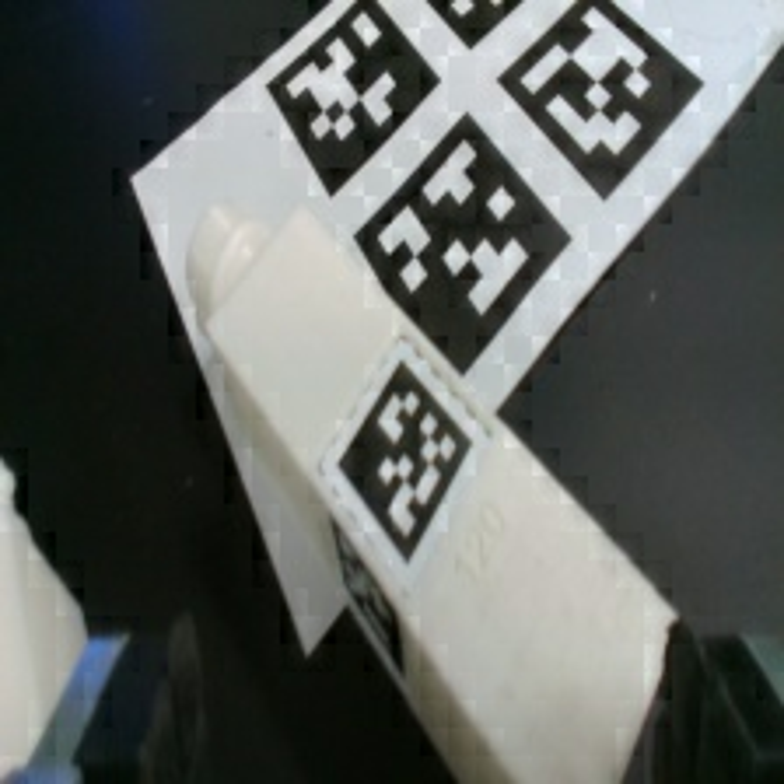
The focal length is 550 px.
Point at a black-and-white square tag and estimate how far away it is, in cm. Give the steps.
Position in the image: (362, 78)
Edge pixels: (310, 50), (388, 135)
Apparent size = √((388 − 310)² + (135 − 50)²) = 115 px
Actual size ≈ 4.4 cm
Distance from the camera = focal length × actual size ÷ apparent size = 550 × 4.4 ÷ 115 = 21.0 cm
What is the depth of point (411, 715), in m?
0.123
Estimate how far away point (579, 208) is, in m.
0.170
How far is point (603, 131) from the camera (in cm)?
18.1
